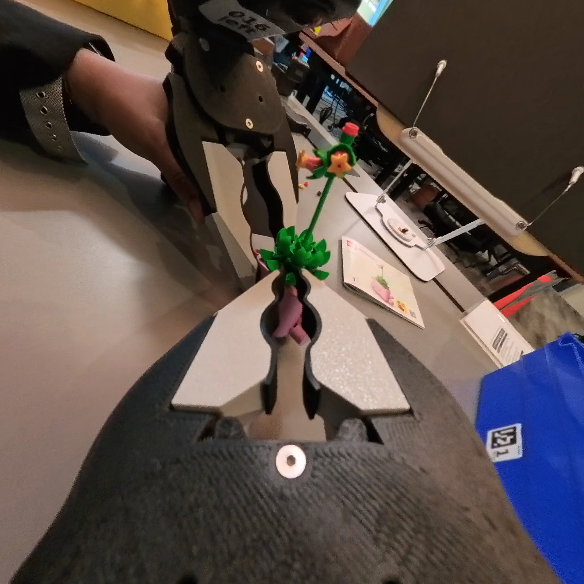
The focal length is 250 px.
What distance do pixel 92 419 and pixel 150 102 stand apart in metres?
0.20

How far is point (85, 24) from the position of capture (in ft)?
1.14

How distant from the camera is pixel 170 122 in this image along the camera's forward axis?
136 mm

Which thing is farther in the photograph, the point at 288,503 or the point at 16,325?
the point at 16,325

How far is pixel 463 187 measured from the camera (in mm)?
336

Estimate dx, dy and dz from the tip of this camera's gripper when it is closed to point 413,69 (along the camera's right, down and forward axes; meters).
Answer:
(0.164, -0.287, 0.178)

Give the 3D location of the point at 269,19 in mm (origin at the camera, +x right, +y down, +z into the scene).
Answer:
(-12, -143, 129)

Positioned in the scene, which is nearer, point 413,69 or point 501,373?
point 501,373

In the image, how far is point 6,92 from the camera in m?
0.15

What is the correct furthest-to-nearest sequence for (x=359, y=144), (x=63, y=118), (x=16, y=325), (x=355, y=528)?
1. (x=359, y=144)
2. (x=63, y=118)
3. (x=16, y=325)
4. (x=355, y=528)

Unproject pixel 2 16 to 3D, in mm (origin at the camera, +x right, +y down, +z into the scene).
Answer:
(-167, -159, 142)

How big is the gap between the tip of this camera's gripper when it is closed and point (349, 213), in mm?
320

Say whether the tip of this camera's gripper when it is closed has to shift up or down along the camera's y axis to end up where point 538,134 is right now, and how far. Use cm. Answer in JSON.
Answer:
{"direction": "up", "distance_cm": 18.7}

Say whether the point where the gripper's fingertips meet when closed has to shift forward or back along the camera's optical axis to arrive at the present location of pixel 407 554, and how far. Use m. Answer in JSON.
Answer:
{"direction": "back", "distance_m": 0.114}

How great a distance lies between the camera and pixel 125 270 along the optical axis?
0.17 meters

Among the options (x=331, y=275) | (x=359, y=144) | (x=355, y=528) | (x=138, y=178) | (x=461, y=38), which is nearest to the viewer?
(x=355, y=528)

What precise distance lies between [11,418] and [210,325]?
0.329ft

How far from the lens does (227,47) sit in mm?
148

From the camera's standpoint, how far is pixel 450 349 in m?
0.33

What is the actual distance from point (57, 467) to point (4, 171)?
0.19 meters

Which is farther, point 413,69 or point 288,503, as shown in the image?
point 413,69

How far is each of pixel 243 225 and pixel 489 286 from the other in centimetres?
395.8

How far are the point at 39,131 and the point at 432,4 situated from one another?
1.511 feet

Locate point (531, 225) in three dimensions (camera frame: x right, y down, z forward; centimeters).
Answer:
(32.6, -9.0, 33.4)

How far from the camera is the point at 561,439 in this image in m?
0.17

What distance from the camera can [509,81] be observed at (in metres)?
0.31

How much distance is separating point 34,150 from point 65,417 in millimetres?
205
